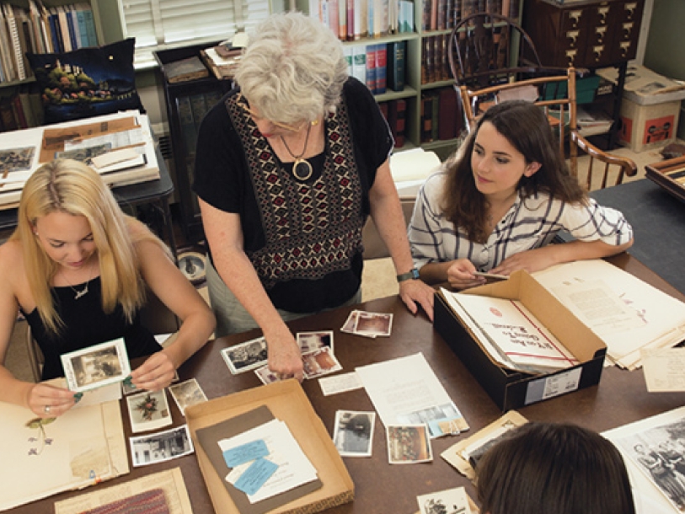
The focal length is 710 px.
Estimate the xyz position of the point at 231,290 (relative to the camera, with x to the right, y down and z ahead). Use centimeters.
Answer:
(-28, 8, 178)

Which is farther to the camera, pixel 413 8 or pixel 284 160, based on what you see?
pixel 413 8

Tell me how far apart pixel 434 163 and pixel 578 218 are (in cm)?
151

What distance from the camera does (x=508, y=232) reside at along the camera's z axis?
6.85 ft

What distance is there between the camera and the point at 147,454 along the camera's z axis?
1.47 m

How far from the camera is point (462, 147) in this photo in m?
2.14

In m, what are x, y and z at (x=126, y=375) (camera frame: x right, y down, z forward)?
(-0.47, 0.26, 1.56)

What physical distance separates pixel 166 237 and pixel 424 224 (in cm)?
205

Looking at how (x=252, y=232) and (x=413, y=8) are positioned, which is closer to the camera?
(x=252, y=232)

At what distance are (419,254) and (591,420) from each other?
32.0 inches

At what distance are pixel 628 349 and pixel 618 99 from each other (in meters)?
3.32

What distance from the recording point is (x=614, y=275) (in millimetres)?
1976

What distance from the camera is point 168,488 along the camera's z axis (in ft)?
4.57

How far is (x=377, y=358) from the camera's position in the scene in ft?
5.60

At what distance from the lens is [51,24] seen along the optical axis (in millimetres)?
3431

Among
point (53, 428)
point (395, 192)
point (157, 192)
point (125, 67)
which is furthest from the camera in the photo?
point (125, 67)

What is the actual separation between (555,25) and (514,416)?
128 inches

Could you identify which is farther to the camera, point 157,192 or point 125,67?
point 125,67

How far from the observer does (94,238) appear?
1.78 m

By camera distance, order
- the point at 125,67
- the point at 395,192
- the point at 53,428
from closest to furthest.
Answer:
the point at 53,428 → the point at 395,192 → the point at 125,67

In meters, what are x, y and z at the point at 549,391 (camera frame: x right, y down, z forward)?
(0.45, 0.29, 1.55)

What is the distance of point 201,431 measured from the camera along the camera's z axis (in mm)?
1489

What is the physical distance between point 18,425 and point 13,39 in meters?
2.44
